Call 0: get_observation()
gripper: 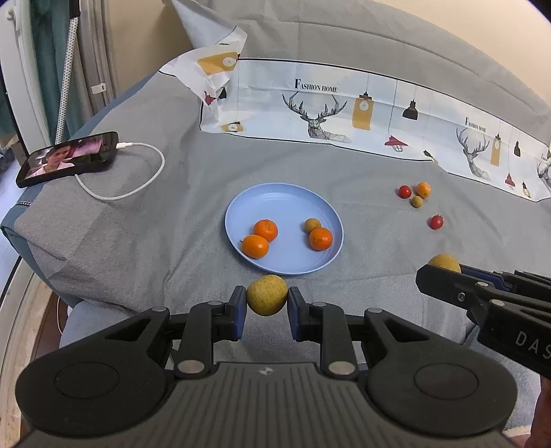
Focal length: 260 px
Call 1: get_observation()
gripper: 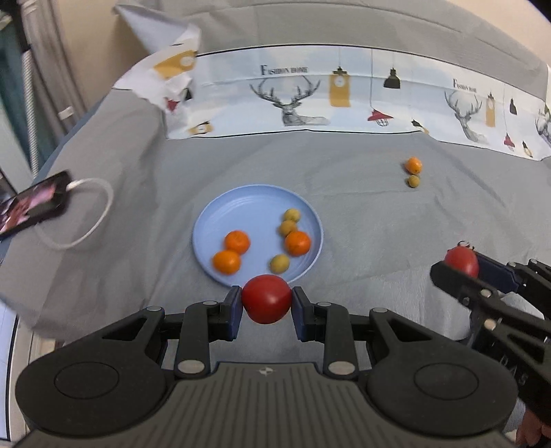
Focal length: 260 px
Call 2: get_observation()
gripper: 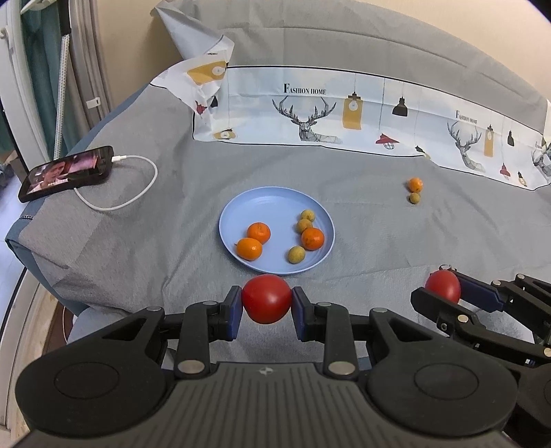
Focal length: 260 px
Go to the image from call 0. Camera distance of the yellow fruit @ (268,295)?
5.3 inches.

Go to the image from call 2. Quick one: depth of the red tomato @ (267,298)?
5.3 inches.

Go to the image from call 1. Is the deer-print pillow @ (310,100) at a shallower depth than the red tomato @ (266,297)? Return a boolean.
False

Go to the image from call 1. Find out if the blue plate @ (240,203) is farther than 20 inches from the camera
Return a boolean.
False

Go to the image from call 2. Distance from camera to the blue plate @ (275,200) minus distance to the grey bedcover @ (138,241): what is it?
6.3 inches.

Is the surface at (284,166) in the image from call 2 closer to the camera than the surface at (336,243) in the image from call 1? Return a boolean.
False

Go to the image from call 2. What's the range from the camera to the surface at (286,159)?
23.6 inches.

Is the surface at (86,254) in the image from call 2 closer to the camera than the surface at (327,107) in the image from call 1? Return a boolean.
True

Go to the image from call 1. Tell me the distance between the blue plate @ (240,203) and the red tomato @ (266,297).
12.5 inches.

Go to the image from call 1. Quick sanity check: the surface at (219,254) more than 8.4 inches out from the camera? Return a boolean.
True

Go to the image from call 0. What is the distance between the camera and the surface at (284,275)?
14.8 inches.

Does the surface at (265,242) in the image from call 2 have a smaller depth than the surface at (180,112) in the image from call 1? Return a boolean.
True

